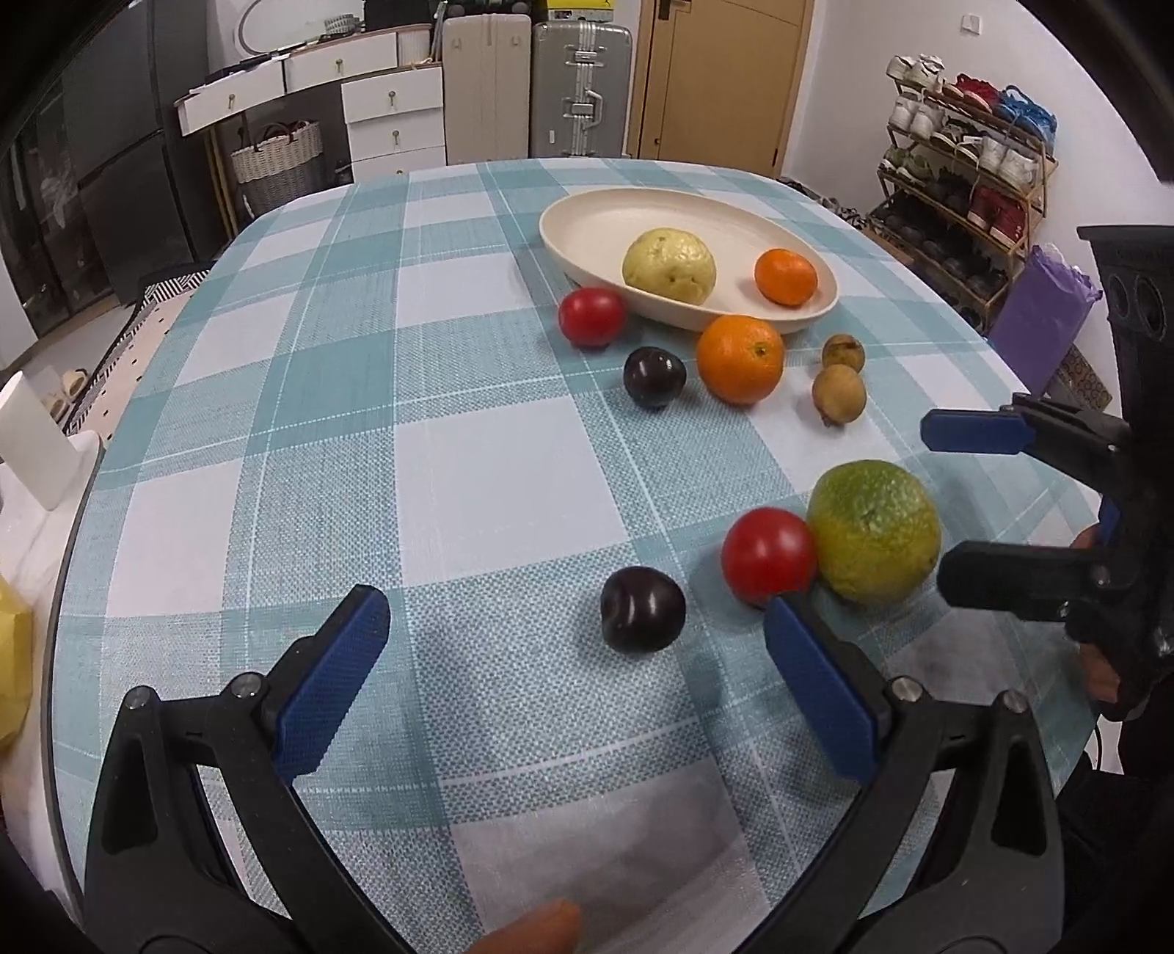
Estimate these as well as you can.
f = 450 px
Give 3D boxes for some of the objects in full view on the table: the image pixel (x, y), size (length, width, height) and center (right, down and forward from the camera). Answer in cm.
- dark cherry: [643, 609]; [2.3, 2.1, 2.3]; [1.5, 4.0, 12.5] cm

